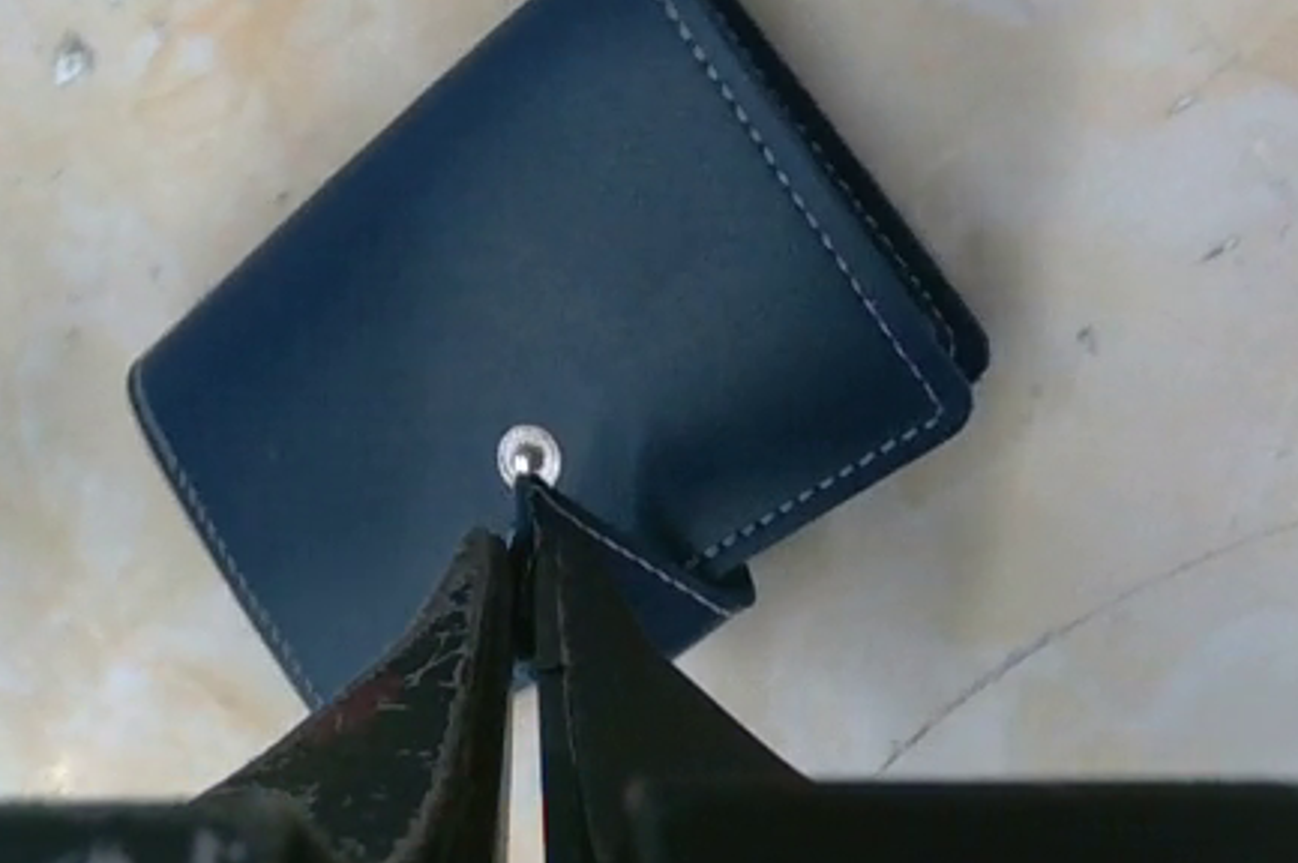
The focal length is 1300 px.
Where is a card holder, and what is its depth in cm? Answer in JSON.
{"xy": [604, 292], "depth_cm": 16.2}
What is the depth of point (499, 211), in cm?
16.7
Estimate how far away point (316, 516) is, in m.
0.181
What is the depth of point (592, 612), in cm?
11.3
